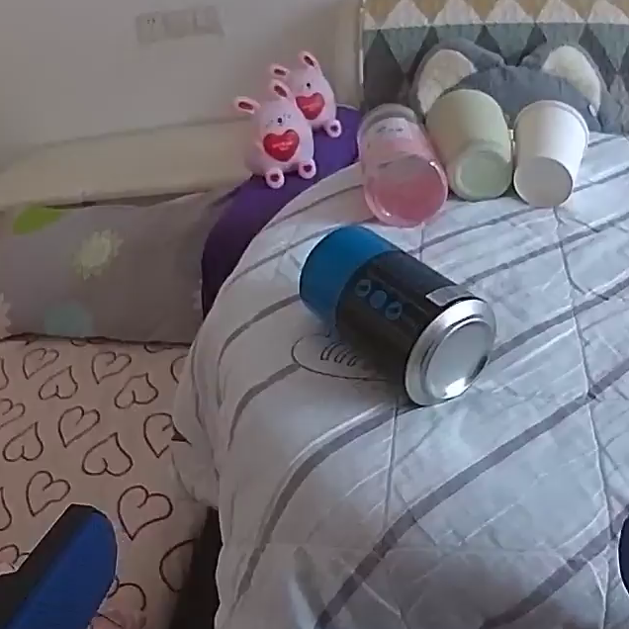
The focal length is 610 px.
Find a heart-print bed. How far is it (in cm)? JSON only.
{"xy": [22, 416], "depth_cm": 99.4}
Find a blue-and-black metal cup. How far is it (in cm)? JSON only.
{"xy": [400, 317], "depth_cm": 31.7}
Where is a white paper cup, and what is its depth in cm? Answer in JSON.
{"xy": [551, 151], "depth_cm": 48.8}
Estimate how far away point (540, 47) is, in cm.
107.8
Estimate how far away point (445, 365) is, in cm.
31.7
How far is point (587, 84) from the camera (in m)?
1.066
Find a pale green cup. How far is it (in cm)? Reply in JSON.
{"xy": [469, 141], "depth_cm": 49.7}
